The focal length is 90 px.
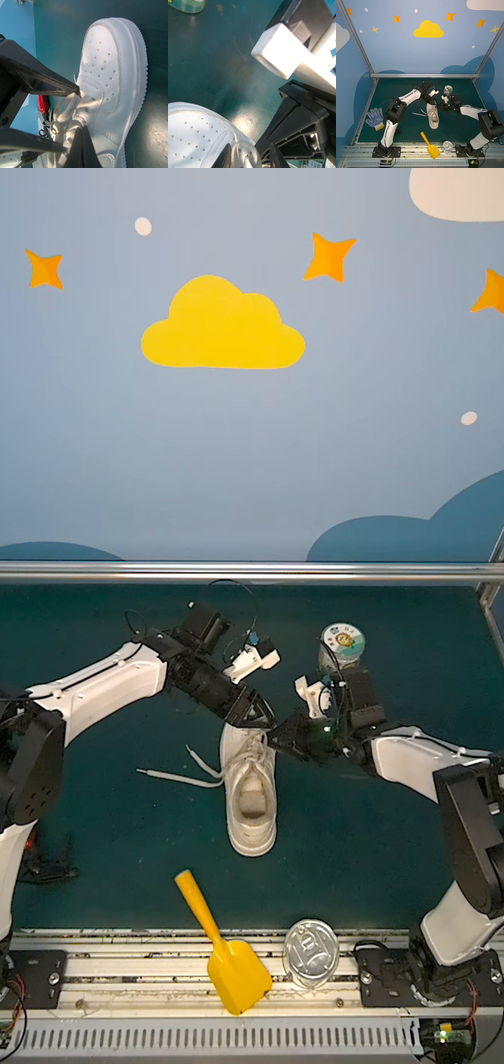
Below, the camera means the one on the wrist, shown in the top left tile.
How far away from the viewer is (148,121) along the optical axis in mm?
121

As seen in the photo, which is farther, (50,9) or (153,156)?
(50,9)

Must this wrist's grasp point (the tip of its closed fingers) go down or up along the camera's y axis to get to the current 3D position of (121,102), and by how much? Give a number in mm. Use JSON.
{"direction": "up", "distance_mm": 28}

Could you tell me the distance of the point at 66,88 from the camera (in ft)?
0.308

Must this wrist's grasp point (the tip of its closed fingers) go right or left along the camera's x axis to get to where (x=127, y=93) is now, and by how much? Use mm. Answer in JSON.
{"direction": "right", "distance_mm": 46}

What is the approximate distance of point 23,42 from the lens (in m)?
0.599

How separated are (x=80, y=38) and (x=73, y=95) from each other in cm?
15.6

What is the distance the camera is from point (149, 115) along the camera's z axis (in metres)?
0.119

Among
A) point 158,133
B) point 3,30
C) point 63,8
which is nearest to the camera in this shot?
point 158,133

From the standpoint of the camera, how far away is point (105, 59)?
0.091m

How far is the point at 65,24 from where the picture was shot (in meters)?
0.254

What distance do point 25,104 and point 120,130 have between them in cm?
76.5

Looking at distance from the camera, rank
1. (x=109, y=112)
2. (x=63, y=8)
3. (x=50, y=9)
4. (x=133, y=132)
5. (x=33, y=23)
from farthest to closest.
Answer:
(x=33, y=23) > (x=50, y=9) > (x=63, y=8) > (x=133, y=132) > (x=109, y=112)

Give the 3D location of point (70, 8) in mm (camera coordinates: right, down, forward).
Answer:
(-33, -178, 225)

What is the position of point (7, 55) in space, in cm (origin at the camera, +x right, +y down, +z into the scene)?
(-6.6, -2.3, 7.7)

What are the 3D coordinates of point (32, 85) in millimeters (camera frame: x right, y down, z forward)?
(-62, 1, 111)

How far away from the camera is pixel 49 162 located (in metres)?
0.111

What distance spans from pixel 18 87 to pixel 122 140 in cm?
12.9

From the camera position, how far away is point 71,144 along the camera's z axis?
7.5 centimetres

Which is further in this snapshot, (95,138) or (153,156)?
(153,156)

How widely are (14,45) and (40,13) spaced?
50.2cm

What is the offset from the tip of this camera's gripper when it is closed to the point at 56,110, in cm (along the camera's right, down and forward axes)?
(-2.4, -1.8, 0.1)

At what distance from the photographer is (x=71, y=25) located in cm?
22.8

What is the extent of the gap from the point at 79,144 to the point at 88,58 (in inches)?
2.98

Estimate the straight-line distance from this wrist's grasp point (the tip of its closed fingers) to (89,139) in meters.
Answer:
0.022

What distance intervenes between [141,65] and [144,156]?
11.1 cm

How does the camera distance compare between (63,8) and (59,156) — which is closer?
(59,156)
